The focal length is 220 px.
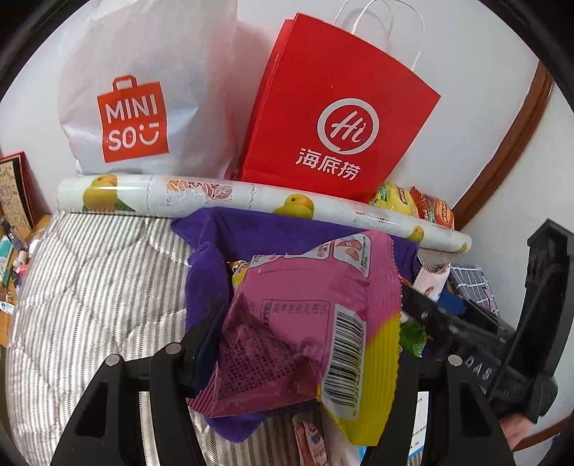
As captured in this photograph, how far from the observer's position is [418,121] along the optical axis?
23.2cm

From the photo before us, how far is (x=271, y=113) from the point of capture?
0.733ft

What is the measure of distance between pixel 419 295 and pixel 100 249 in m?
0.321

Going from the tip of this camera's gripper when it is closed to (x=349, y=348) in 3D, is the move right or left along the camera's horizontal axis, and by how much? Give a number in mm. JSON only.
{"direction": "right", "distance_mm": 24}

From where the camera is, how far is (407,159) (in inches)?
16.71

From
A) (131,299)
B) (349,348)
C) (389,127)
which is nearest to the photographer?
(349,348)

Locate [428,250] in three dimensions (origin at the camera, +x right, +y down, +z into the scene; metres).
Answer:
(0.333, 0.004, 0.427)

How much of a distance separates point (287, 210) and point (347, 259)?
0.602 ft

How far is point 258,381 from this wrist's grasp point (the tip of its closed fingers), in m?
0.056

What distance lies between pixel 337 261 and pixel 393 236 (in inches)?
11.39

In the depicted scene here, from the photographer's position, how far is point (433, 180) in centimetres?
47.9

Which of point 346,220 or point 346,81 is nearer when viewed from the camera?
point 346,81

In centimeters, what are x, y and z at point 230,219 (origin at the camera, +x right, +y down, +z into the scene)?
(-6.1, -3.3, 24.8)

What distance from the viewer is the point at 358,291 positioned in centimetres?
8.1

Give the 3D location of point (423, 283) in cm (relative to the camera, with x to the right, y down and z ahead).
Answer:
(11.6, 2.8, 15.3)

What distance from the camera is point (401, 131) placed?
24.7 cm

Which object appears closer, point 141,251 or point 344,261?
point 344,261

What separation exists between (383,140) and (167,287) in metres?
0.327

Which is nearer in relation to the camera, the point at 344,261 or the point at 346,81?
the point at 344,261

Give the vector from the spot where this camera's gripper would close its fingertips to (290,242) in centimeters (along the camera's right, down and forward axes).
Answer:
(1.0, -4.3, 15.1)

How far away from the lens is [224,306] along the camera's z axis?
4.06 inches

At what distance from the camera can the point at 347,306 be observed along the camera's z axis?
3.05 inches

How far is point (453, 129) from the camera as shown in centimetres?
34.9

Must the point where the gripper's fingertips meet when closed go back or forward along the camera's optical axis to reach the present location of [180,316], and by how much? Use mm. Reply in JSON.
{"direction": "forward", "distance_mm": 59}

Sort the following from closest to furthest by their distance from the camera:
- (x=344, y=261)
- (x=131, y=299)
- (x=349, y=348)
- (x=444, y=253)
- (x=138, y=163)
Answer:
(x=349, y=348) → (x=344, y=261) → (x=131, y=299) → (x=138, y=163) → (x=444, y=253)

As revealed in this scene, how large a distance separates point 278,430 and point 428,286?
0.180 m

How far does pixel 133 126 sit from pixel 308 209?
0.237 metres
